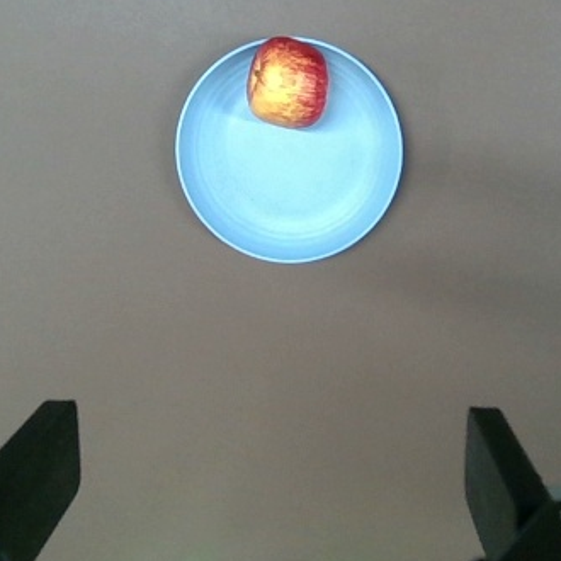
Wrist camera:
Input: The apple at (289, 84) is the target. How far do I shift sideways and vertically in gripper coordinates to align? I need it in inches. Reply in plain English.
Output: Go 0.4 in left and 4.7 in up.
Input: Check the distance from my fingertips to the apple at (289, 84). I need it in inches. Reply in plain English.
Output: 15.7 in from the fingertips.
